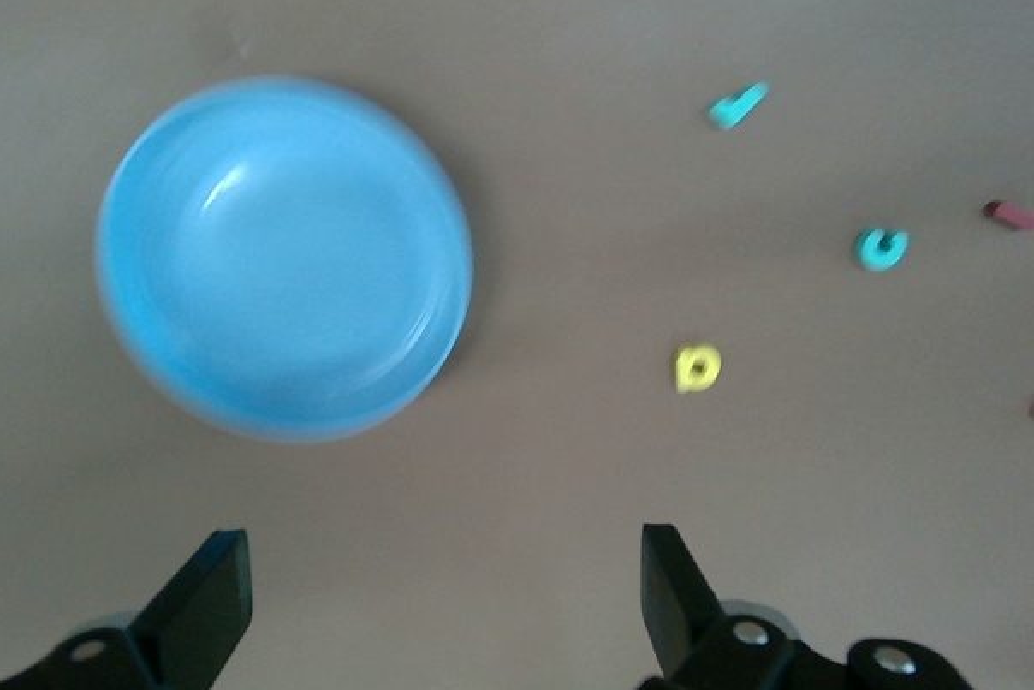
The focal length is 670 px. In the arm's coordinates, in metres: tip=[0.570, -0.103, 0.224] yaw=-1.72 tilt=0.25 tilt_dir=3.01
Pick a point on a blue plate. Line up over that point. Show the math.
Blue plate: at (286, 242)
Where the gripper would land: (469, 275)
Error right in the picture ≈ -0.103 m
Error up in the picture ≈ 0.017 m
Picture right, in the arm's axes = (cos(yaw), sin(yaw)) = (cos(-1.72), sin(-1.72)) = (-0.149, -0.989)
Picture up, in the arm's axes = (-sin(yaw), cos(yaw)) = (0.989, -0.149)
Move = error right × picture right + error up × picture up = -0.103 × (-0.149, -0.989) + 0.017 × (0.989, -0.149) = (0.032, 0.099) m
Goal = tip + move = (0.570, -0.103) + (0.032, 0.099) = (0.602, -0.004) m
Distance to move = √(0.032² + 0.099²) = 0.104 m
Lined up to begin with (within 0.02 m)? 0.104 ≥ 0.02, so no
